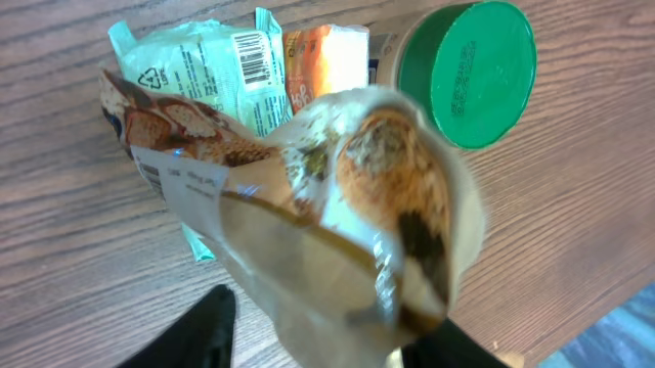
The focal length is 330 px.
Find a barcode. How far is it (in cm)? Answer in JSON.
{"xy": [251, 42], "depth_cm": 15.4}
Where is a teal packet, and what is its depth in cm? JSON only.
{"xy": [210, 61], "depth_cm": 14.7}
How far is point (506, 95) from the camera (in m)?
0.159
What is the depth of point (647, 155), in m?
0.409
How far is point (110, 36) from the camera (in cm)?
15.4
